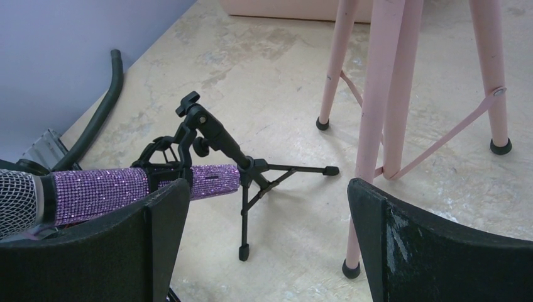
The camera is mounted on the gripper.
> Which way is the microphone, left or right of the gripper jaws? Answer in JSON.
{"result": "left"}
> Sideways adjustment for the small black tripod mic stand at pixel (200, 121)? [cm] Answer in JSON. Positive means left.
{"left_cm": 6.3}
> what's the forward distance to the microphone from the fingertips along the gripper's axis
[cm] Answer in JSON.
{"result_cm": 1.7}
